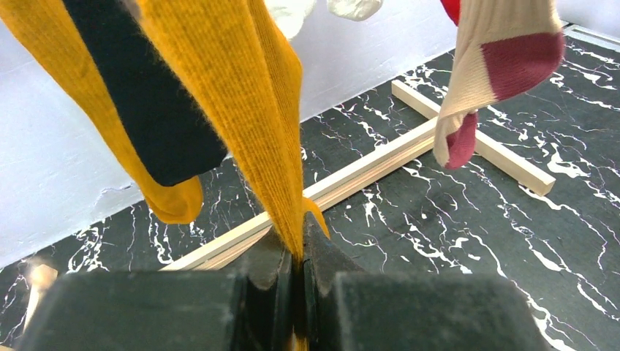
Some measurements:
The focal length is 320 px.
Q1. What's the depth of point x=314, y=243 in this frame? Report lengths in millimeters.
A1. Roughly 98 millimeters from the viewpoint.

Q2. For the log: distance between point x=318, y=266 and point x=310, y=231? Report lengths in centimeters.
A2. Around 2.9 centimeters.

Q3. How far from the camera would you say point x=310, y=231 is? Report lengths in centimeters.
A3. 11.0 centimeters.

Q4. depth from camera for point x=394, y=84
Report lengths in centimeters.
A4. 51.4 centimeters from the camera.

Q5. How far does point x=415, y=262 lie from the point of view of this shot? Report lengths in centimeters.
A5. Its depth is about 33.8 centimeters.

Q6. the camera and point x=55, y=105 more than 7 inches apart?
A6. Yes

